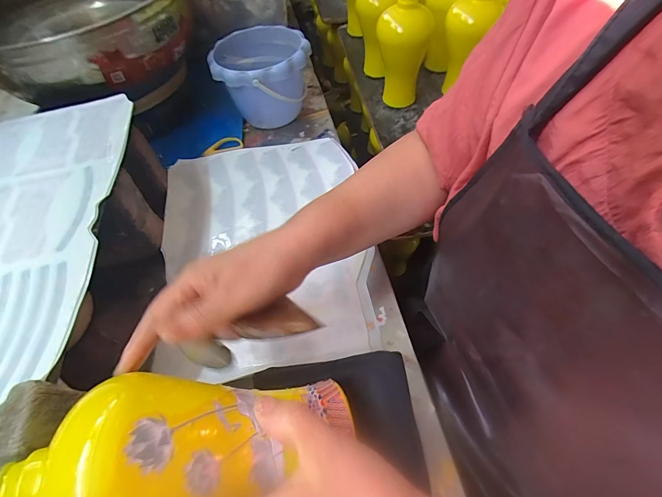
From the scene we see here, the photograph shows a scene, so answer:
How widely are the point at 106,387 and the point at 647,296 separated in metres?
0.280

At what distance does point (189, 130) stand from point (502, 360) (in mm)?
621

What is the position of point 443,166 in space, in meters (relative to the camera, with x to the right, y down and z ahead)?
(0.107, -0.078, 0.322)

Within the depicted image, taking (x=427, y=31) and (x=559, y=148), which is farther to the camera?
(x=427, y=31)

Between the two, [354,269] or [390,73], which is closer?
[354,269]

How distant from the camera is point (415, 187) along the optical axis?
0.333 m

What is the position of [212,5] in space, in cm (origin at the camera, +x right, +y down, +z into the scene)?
(-23.4, -47.9, 66.8)

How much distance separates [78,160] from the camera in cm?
36.0

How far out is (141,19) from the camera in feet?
1.407

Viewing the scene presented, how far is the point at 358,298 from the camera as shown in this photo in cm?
39.0

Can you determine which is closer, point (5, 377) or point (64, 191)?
point (5, 377)

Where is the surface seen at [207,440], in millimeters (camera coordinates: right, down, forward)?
(-68, 105, 186)

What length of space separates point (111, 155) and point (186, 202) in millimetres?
133

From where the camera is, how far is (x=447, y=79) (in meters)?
0.704

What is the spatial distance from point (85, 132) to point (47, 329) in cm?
24.2

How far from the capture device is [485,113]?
24.4 cm

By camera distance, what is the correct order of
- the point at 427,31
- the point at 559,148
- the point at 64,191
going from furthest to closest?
the point at 427,31 → the point at 64,191 → the point at 559,148

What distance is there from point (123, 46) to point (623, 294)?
0.556 meters

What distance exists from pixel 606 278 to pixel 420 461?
179 mm

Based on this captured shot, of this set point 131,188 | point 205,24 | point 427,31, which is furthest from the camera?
point 205,24

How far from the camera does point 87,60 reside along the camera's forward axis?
1.371 feet

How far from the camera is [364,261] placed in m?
0.404

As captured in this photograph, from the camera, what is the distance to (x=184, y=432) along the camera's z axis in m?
0.182
